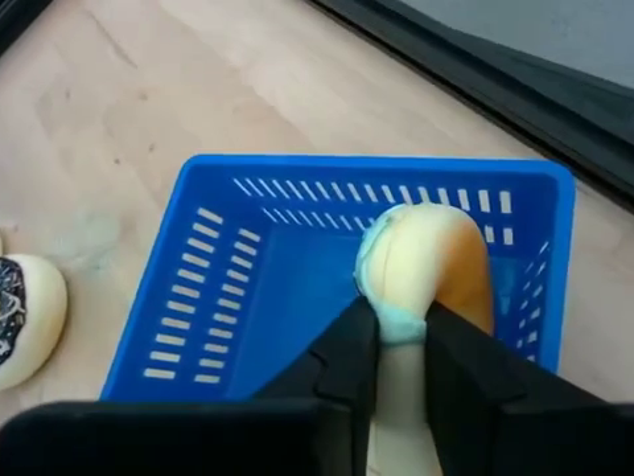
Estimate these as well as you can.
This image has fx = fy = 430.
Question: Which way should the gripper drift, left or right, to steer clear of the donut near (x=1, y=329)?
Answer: Right

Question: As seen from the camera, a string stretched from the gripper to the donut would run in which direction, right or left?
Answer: Left

